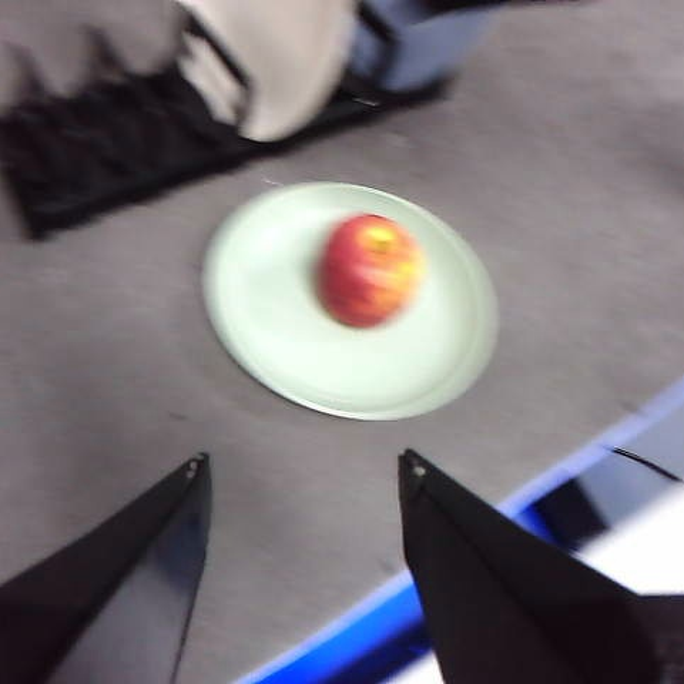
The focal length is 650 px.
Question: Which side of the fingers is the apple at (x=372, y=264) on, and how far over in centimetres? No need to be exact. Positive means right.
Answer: 4

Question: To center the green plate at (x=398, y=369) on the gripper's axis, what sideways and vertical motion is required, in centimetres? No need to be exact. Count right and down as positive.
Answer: [7, 11]

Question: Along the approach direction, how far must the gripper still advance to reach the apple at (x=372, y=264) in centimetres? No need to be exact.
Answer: 31

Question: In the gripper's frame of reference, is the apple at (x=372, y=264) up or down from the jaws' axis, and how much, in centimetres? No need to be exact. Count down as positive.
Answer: 3

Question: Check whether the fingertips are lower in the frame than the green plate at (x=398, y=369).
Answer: yes

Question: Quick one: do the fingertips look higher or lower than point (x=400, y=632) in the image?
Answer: higher

